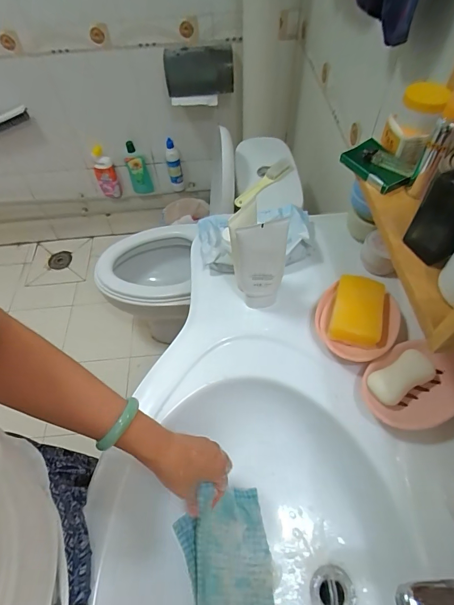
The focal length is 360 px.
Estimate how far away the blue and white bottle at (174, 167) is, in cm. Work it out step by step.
Edge pixels: (169, 137), (178, 191)
True size ≈ 24.2 cm
Size in pixels = √((178 − 169)² + (191 − 137)²) = 55 px
Distance from the camera = focal length × true size ÷ size in pixels = 360 × 24.2 ÷ 55 = 158.4 cm
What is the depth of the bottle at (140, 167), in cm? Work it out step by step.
Edge pixels: (128, 140), (145, 194)
True size ≈ 24.9 cm
Size in pixels = √((145 − 128)² + (194 − 140)²) = 57 px
Distance from the camera = focal length × true size ÷ size in pixels = 360 × 24.9 ÷ 57 = 157.3 cm
